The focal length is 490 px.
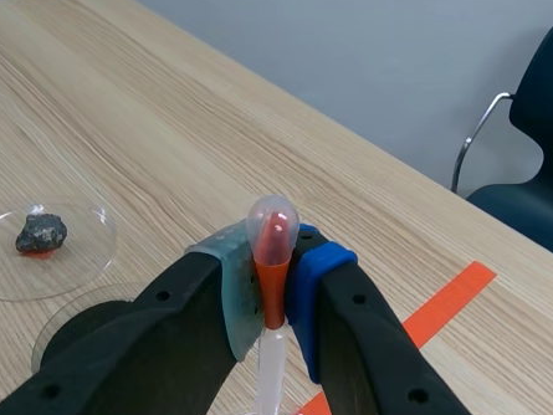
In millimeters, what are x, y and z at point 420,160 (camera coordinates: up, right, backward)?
(103, 318, -1055)

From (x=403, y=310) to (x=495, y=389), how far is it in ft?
0.241

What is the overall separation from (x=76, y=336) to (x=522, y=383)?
10.21 inches

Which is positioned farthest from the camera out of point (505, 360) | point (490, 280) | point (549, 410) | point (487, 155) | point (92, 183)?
point (487, 155)

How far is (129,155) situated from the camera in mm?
423

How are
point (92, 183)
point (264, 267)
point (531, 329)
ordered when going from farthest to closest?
1. point (92, 183)
2. point (531, 329)
3. point (264, 267)

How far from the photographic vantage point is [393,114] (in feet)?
3.299

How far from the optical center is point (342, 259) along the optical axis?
9.2 centimetres

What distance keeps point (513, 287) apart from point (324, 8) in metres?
0.719

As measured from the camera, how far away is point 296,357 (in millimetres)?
281

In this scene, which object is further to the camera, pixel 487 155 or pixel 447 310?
pixel 487 155

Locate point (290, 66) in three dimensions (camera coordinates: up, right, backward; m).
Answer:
(0.284, 0.030, -0.999)

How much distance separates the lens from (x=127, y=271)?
0.323 m

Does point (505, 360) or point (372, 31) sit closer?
point (505, 360)

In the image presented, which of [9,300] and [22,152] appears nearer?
[9,300]

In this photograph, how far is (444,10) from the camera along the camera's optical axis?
85.4 cm

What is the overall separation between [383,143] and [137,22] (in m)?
0.586

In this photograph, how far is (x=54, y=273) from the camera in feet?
1.039

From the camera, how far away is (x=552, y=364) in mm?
287

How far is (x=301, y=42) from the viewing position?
96.2cm

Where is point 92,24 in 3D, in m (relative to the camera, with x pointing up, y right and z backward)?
(0.225, -0.225, -0.628)

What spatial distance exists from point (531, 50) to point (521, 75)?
0.048 m

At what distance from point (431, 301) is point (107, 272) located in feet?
0.703
